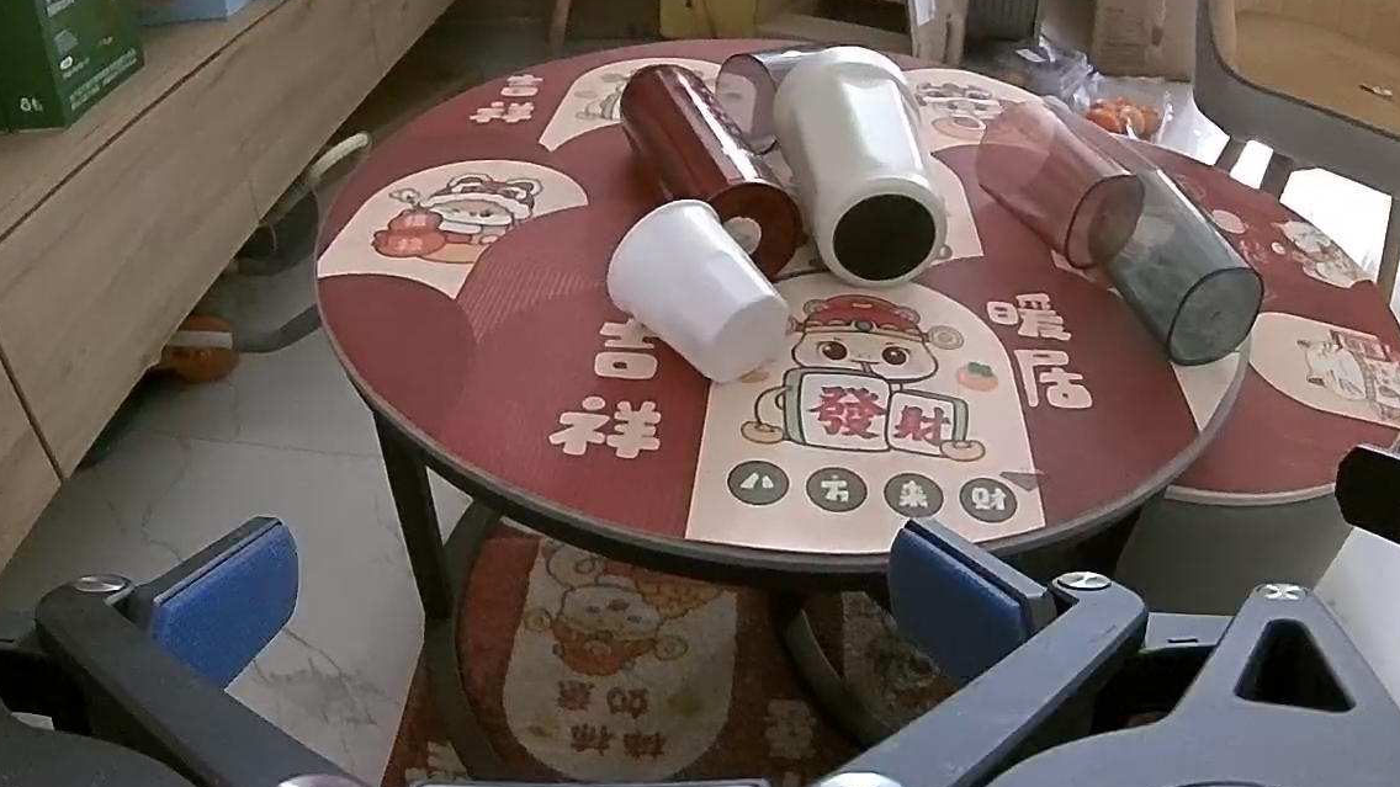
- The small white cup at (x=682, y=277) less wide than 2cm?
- no
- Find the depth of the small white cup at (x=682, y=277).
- About 39.2cm.
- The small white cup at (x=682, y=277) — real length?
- I'd guess 8.4cm.
